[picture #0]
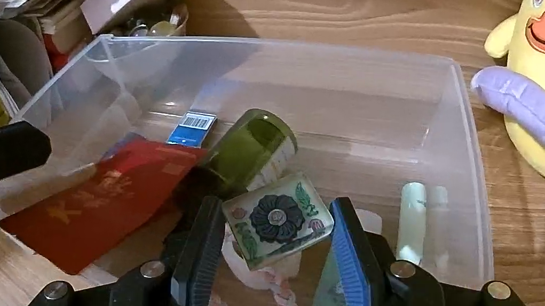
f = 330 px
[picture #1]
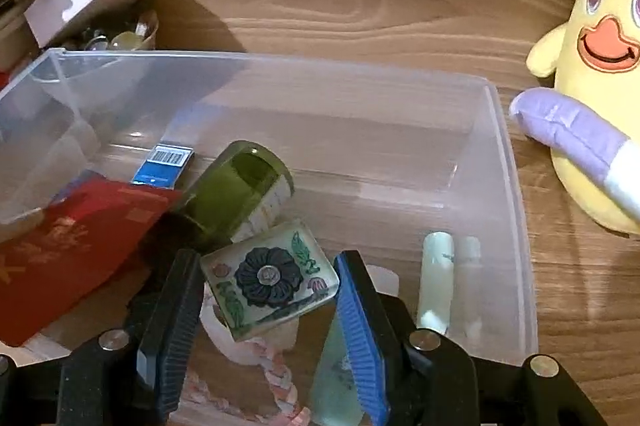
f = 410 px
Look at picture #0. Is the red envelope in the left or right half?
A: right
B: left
B

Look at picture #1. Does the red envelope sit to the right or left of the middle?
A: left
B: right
A

